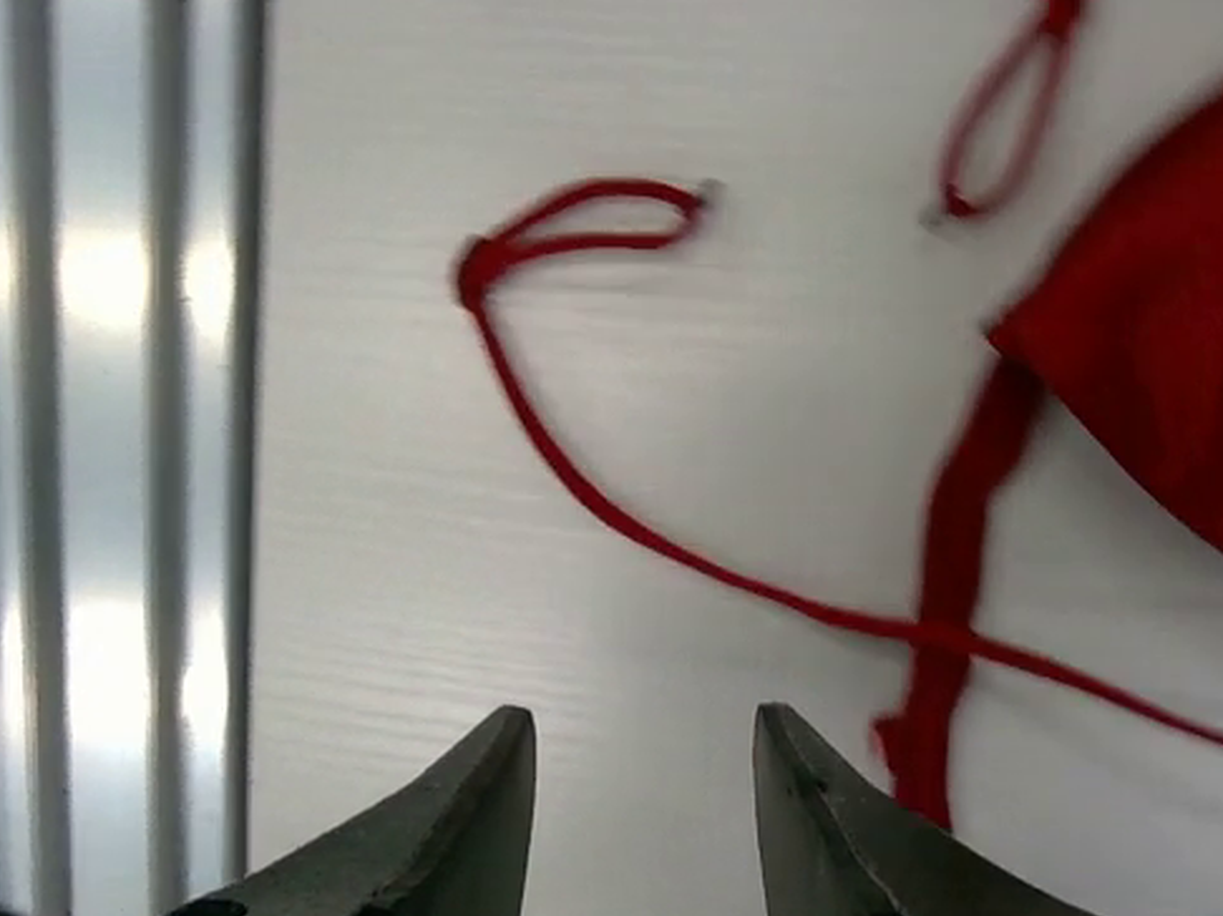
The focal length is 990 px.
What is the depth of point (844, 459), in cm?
20.7
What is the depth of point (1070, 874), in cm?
22.0
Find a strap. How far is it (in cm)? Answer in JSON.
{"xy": [1050, 31], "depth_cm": 18.9}
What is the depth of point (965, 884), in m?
0.083
